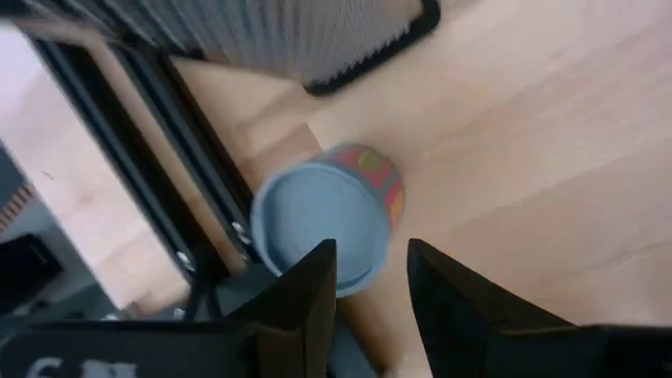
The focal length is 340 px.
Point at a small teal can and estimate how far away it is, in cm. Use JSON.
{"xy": [332, 198], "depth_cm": 14.6}
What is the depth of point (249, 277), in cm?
20.7
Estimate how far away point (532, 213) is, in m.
0.177
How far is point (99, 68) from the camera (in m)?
0.223
